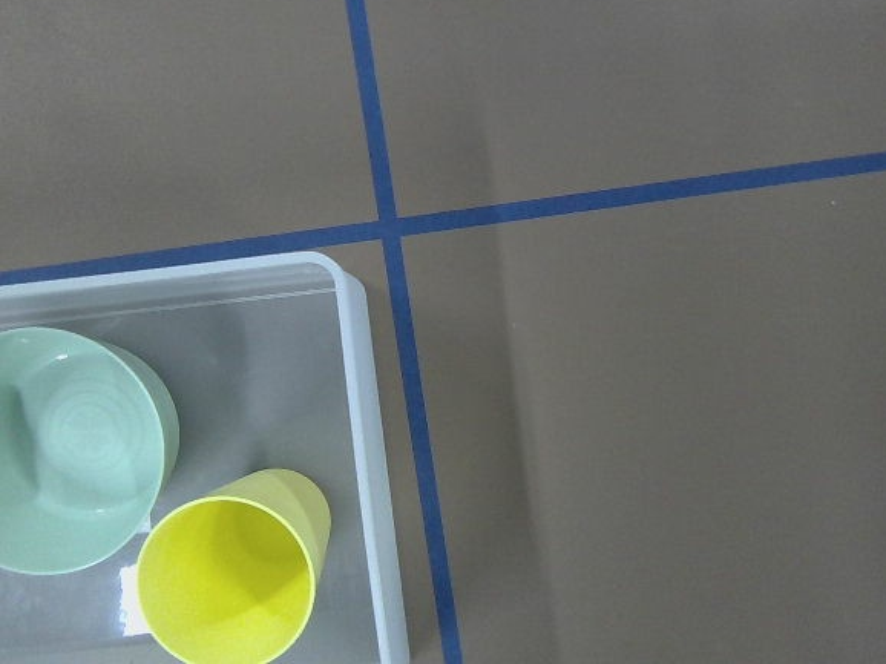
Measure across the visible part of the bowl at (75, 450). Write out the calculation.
Physical span ≈ 11.3 cm
Edge pixels: (89, 339), (89, 566)
Apparent span = 566 - 339 = 227 px
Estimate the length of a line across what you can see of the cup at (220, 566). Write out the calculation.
Physical span ≈ 7.9 cm
Edge pixels: (138, 566), (322, 566)
Apparent span = 322 - 138 = 184 px
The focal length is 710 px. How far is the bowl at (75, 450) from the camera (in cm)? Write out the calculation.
Depth = focal length × physical span / apparent span = 710 × 11.3 / 227 = 35.3 cm
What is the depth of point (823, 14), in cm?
37.8
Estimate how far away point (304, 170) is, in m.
0.375
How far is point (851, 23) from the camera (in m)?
0.378
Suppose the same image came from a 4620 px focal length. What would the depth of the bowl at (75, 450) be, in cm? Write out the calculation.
Depth = focal length × physical span / apparent span = 4620 × 11.3 / 227 = 230.0 cm
